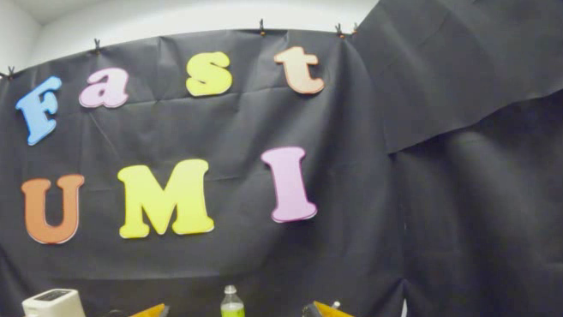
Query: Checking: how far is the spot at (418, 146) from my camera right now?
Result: roughly 92 centimetres
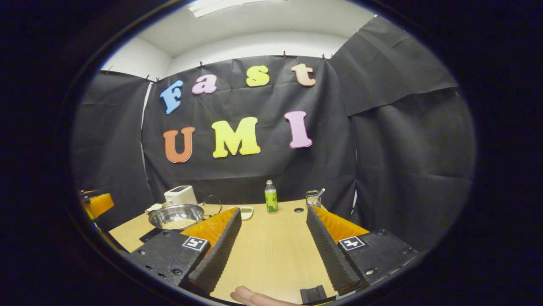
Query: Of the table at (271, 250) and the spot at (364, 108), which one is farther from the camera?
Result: the spot at (364, 108)
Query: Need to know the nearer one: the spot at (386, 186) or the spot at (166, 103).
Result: the spot at (386, 186)
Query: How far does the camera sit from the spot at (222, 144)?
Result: roughly 98 centimetres
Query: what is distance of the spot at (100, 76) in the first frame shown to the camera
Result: roughly 104 centimetres
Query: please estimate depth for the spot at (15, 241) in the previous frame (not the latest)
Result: roughly 68 centimetres
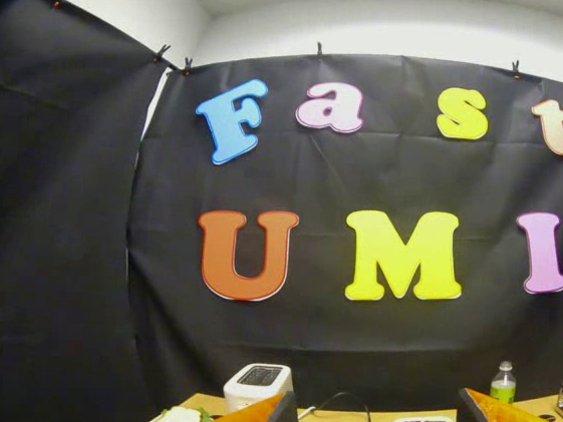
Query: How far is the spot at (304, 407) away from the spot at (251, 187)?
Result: roughly 79 centimetres
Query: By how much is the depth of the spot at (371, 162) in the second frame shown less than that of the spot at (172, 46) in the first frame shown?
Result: 43 centimetres
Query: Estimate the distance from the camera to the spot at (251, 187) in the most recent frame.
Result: roughly 103 centimetres
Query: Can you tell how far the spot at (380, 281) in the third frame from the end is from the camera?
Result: roughly 94 centimetres
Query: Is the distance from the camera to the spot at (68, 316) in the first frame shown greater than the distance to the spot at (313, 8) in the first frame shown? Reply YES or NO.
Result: NO
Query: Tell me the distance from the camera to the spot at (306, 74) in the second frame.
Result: roughly 97 centimetres
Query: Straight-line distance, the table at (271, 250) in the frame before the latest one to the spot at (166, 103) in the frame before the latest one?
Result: roughly 144 centimetres
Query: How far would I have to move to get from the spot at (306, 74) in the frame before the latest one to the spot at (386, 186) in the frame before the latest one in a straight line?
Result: roughly 117 centimetres
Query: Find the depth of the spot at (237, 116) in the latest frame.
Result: roughly 111 centimetres
